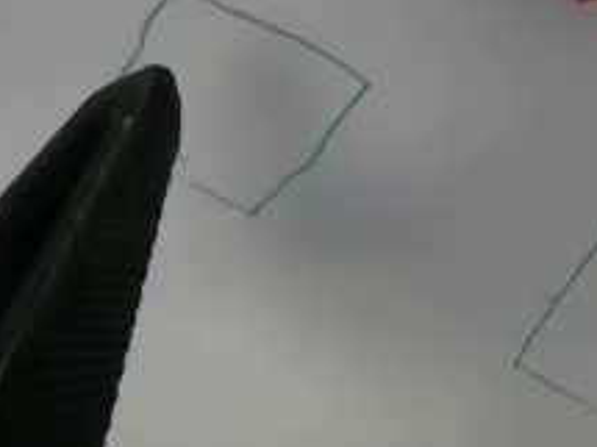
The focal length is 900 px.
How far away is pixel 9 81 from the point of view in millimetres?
184

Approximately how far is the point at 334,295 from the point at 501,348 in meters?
0.044

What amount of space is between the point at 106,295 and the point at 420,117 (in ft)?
0.315

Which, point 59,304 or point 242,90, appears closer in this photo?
point 59,304

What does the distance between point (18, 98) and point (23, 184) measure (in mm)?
90

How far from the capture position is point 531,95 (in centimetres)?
18.0

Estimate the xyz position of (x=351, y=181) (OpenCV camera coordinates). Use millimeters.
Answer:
(12, -9, 193)

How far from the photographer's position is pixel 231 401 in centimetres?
22.9

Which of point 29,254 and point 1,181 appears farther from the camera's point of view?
point 1,181

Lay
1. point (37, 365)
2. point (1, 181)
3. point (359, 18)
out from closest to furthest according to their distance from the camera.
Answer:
point (37, 365) → point (359, 18) → point (1, 181)

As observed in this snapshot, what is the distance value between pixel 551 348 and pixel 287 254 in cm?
7.0

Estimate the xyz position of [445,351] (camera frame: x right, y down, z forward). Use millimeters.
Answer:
(36, 31, 218)

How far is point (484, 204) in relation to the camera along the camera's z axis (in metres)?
0.195

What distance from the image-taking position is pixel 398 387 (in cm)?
22.5

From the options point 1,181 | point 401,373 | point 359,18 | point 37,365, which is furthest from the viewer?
point 401,373

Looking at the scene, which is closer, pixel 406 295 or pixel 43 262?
pixel 43 262

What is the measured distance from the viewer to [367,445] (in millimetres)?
236

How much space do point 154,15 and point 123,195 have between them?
7.4cm

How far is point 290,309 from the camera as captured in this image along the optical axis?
21.3 cm

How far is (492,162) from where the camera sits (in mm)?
189

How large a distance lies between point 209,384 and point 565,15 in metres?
0.122

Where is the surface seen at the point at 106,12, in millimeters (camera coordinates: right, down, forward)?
(-36, -40, 175)

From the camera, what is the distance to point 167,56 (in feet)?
0.588
